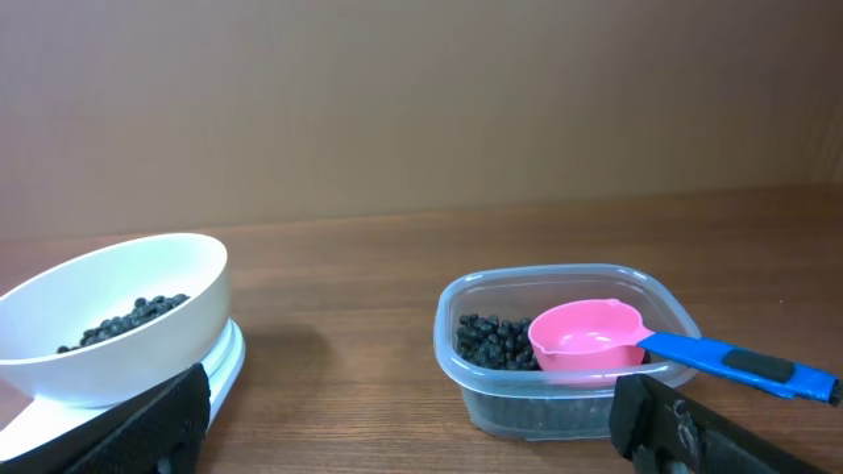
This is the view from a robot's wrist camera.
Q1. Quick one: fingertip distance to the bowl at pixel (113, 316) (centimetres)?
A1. 39.3 centimetres

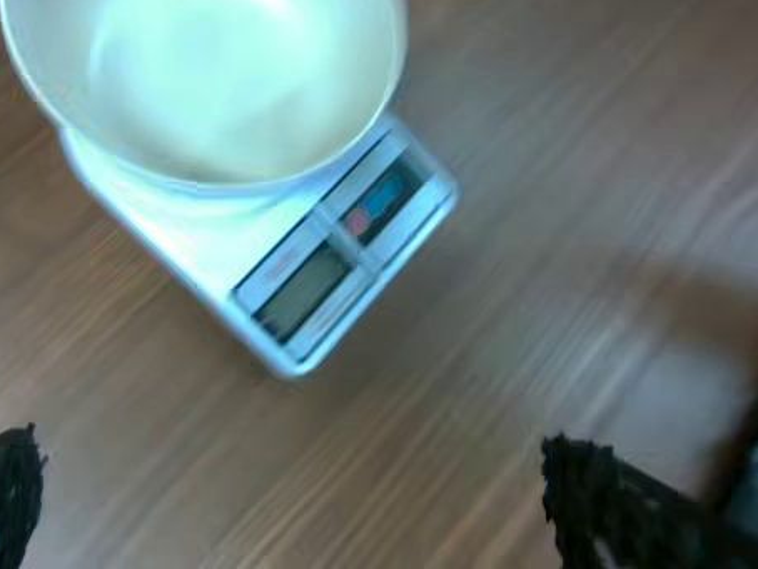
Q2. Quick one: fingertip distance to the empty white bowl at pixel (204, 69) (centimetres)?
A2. 24.1 centimetres

